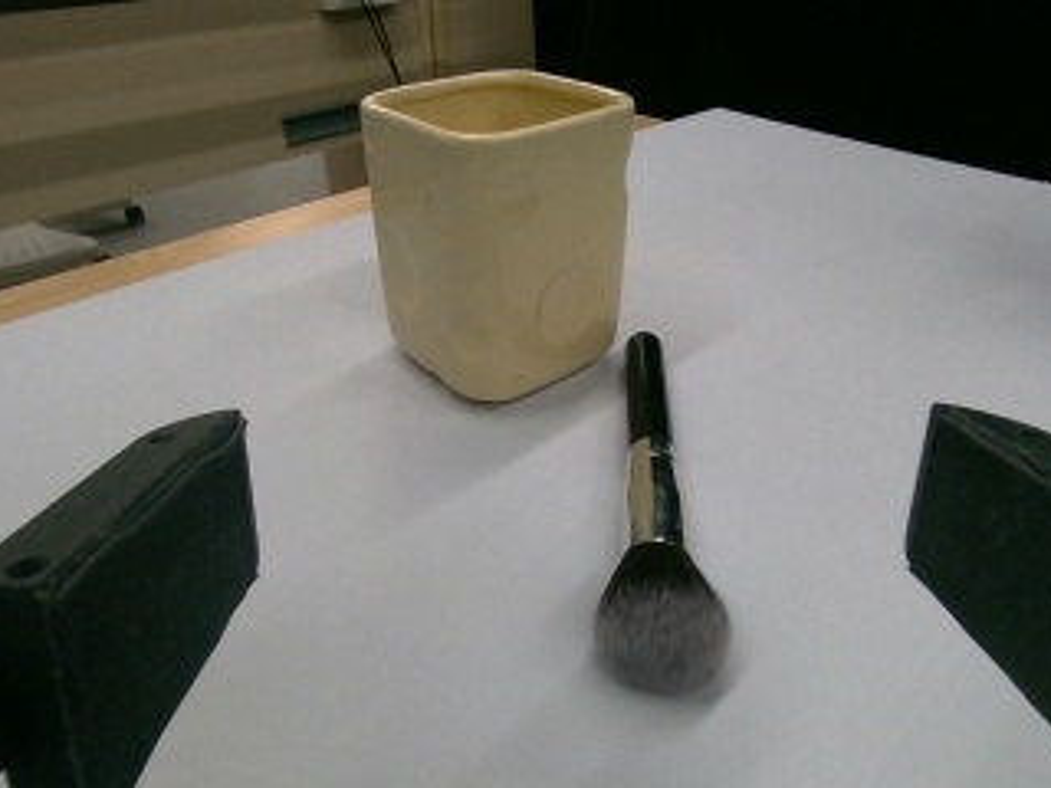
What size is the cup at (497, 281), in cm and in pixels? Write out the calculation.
Physical span ~ 13.7 cm
Edge pixels: (497, 73), (497, 398)
Span in the image = 398 - 73 = 325 px
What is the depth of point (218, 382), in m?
0.309
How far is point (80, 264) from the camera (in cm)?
166.8
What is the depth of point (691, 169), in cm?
52.3
